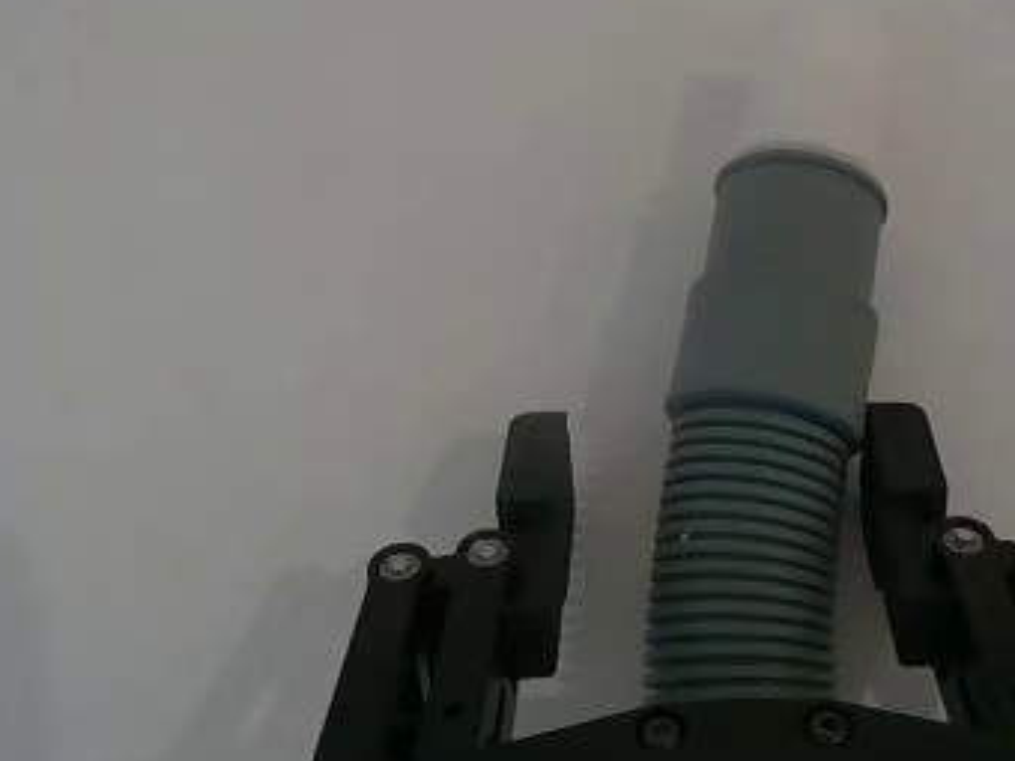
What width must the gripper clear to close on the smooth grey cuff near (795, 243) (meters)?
0.025
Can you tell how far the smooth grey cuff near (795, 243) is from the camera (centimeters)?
16.7
